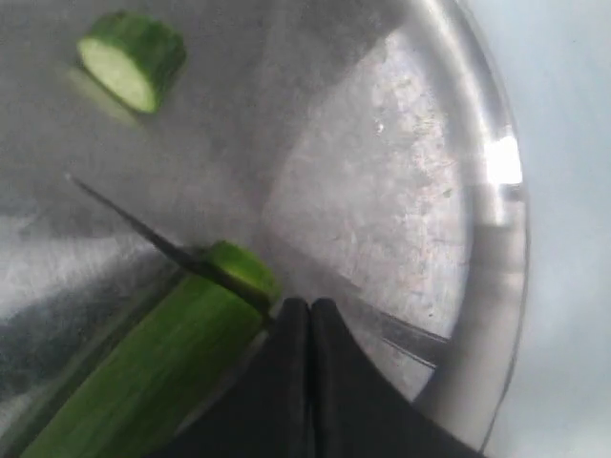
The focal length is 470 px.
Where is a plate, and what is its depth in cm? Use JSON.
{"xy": [476, 285], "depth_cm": 21.2}
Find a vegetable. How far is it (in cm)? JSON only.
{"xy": [162, 368], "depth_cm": 11.0}
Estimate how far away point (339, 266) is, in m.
0.174
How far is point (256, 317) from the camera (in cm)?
12.5
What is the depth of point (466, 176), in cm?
21.4
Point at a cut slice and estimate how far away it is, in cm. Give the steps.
Location: (132, 58)
Endpoints: (107, 89), (158, 20)
Apparent span = √((158 - 107)² + (89 - 20)²) = 86 px
Real span ≈ 2.4 cm
Distance from the camera = focal length · real span / apparent span = 470 · 2.4 / 86 = 13.1 cm
